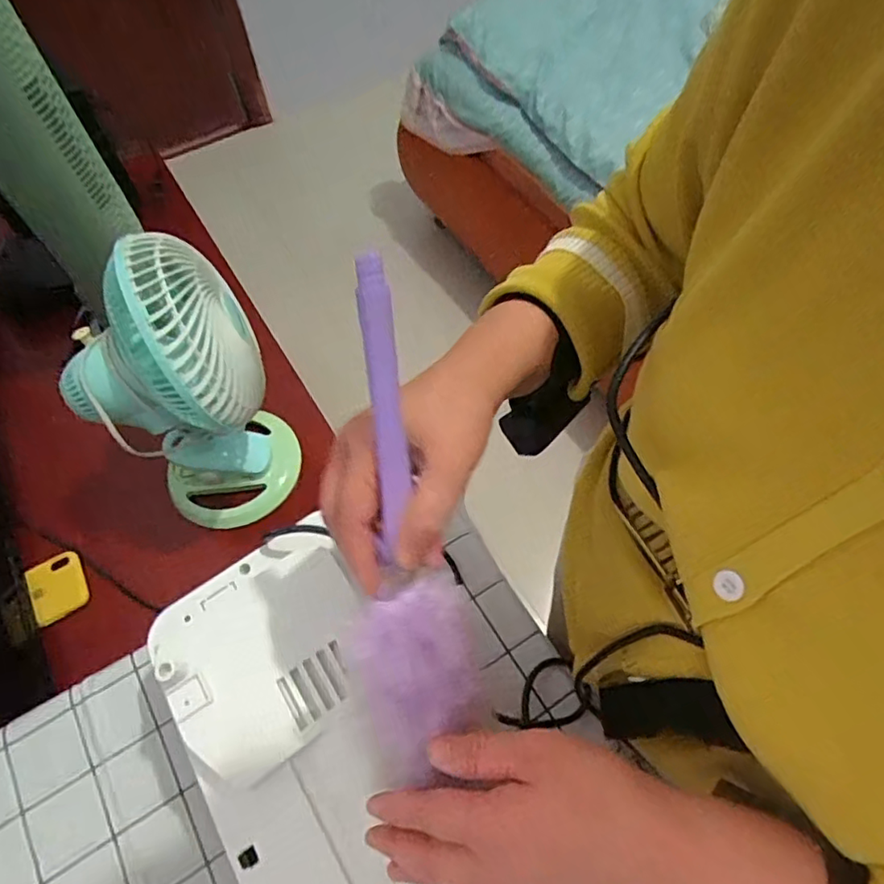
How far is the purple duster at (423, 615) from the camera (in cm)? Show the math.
Edges: (356, 260), (449, 732)
Real size ≈ 25.1 cm
Apparent size = √((449 - 356)² + (732 - 260)²) = 481 px
Focal length ≈ 590 px
Distance from the camera = focal length × real size / apparent size = 590 × 25.1 / 481 = 30.8 cm
